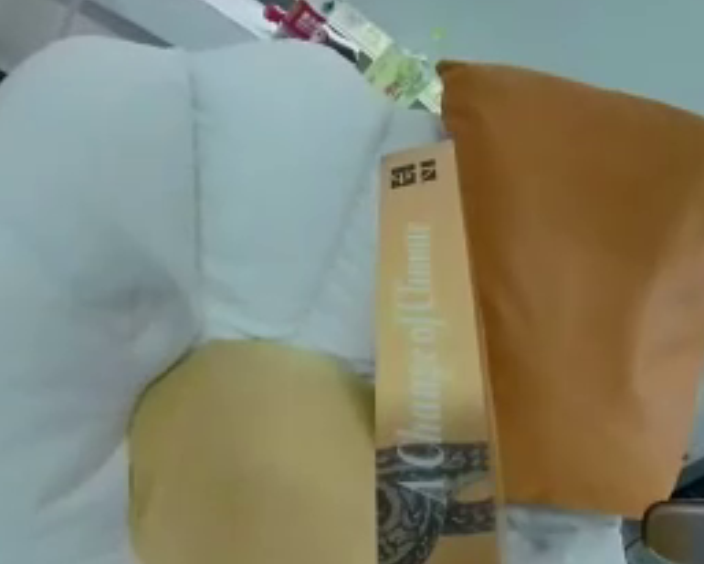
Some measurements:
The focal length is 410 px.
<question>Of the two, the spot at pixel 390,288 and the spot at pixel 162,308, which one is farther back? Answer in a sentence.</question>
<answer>The spot at pixel 162,308 is further.</answer>
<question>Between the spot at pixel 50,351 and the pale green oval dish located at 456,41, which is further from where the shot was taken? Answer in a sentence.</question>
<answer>There isn't a pale green oval dish in this view.</answer>
